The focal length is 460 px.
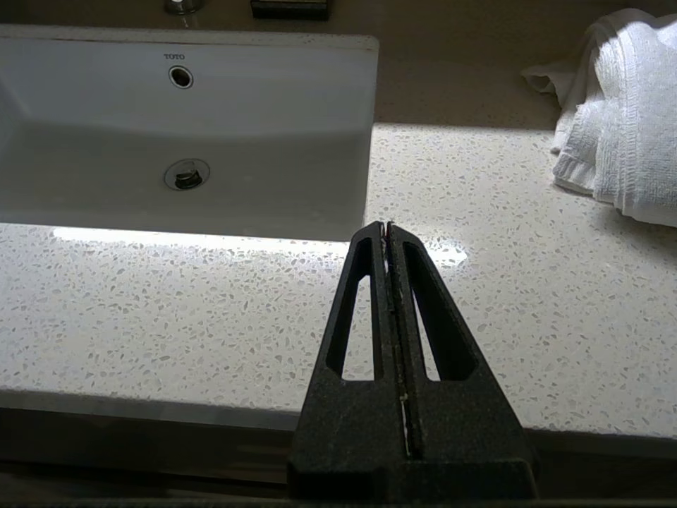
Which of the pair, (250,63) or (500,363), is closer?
(500,363)

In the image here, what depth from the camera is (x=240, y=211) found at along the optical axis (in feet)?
1.65

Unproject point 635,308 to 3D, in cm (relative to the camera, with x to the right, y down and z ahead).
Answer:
(15.6, 2.9, 23.1)

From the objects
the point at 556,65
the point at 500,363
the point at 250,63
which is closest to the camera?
the point at 500,363

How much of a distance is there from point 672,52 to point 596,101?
0.05m

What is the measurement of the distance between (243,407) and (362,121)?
0.43 meters

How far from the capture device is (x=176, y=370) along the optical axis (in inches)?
8.44

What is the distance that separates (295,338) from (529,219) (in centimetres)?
16.4

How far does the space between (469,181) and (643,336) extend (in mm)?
138

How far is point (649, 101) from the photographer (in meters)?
0.24

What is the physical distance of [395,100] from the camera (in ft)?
1.22

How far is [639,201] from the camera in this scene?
239 mm

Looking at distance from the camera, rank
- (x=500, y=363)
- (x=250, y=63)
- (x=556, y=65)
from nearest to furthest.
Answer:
(x=500, y=363)
(x=556, y=65)
(x=250, y=63)

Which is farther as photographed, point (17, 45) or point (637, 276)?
point (17, 45)

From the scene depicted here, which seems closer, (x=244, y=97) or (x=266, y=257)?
(x=266, y=257)

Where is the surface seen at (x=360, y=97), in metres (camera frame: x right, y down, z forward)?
(0.026, -0.181, 0.526)

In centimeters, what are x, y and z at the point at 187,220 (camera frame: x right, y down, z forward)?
(-16.5, -3.7, 50.2)

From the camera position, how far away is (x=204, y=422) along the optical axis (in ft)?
0.69

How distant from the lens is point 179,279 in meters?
0.25

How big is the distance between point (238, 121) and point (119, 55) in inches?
5.89

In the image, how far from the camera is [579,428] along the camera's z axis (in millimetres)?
194

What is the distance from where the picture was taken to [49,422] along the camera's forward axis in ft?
0.78

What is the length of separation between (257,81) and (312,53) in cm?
7.5
